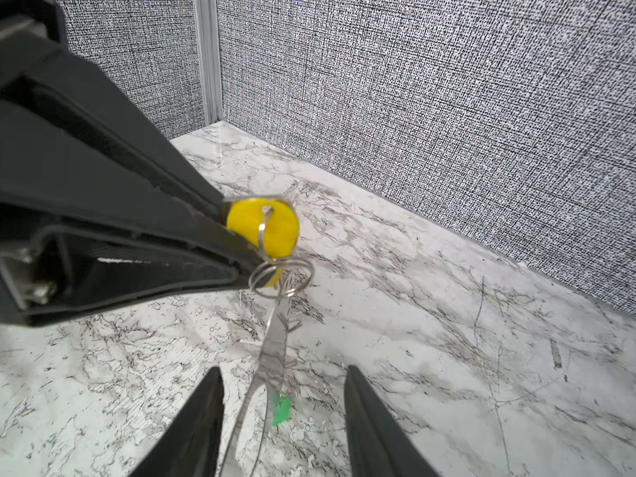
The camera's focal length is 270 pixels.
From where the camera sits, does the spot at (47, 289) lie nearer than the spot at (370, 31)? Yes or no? Yes.
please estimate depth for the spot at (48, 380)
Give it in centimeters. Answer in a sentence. The depth is 25.6 centimeters.
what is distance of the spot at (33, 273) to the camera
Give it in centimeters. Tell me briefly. About 6.4 centimeters.
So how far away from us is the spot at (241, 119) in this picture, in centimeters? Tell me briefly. Depth: 74.2 centimeters.
